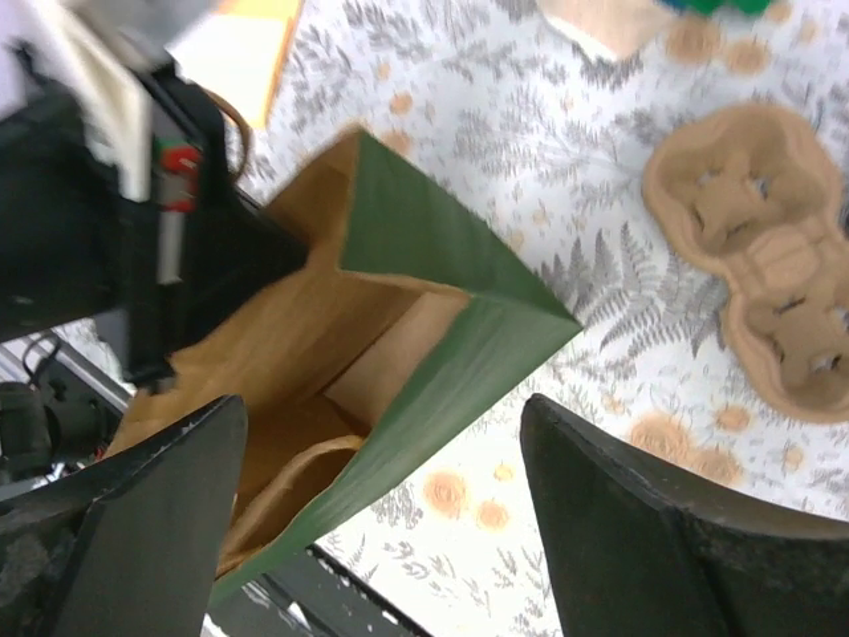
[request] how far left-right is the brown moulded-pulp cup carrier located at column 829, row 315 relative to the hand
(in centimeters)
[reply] right 30.9
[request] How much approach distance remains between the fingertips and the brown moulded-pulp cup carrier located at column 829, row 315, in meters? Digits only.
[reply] 0.175
